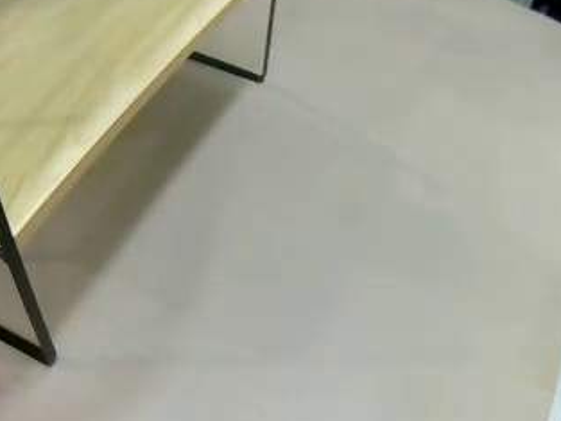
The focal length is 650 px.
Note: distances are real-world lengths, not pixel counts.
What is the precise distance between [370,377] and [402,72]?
0.409 meters

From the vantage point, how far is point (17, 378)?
48.0 cm

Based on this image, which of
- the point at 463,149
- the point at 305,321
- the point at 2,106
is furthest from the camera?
the point at 463,149

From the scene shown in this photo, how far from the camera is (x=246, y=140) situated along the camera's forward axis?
2.208ft

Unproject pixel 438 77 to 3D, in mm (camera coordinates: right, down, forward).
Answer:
(196, -167, 787)

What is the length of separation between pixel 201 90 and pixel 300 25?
0.599 ft

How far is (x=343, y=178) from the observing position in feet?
2.153

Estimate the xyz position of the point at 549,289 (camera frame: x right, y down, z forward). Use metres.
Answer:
(0.266, 0.071, 0.604)

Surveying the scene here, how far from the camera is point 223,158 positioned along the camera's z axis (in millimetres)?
653

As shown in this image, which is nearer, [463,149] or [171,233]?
[171,233]

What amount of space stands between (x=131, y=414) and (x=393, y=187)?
0.344 m

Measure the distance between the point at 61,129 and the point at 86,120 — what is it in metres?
0.019

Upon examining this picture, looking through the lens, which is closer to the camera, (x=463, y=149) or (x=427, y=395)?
(x=427, y=395)

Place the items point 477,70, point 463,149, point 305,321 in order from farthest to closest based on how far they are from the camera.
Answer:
point 477,70
point 463,149
point 305,321

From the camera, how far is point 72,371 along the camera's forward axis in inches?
19.31

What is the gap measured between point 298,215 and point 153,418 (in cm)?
23.9

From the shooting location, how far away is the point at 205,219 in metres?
0.603

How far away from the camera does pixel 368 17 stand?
85.1 centimetres

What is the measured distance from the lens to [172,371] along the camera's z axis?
0.502 meters

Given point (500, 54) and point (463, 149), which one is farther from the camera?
point (500, 54)

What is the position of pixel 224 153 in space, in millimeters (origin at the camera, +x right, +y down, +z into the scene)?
(-55, -59, 658)

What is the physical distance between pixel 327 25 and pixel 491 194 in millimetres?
312

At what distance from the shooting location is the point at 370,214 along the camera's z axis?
0.632 m
